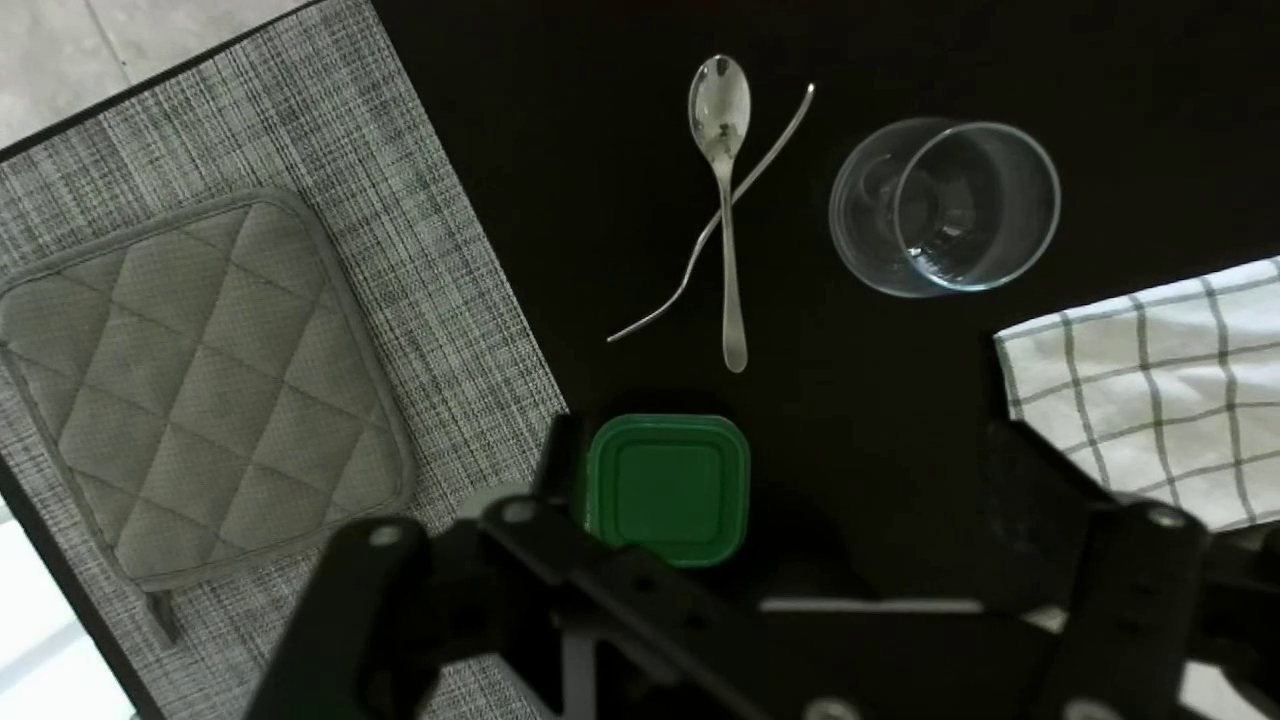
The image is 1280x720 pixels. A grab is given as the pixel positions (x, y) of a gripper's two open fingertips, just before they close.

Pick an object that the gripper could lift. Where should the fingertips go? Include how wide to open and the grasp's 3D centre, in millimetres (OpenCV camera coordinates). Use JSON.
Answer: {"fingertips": [[930, 306], [942, 109]], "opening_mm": 90, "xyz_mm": [135, -71, 342]}

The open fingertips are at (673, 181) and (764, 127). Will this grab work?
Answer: Yes

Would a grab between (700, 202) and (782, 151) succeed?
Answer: No

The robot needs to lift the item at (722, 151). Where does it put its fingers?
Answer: [[672, 170], [760, 132]]

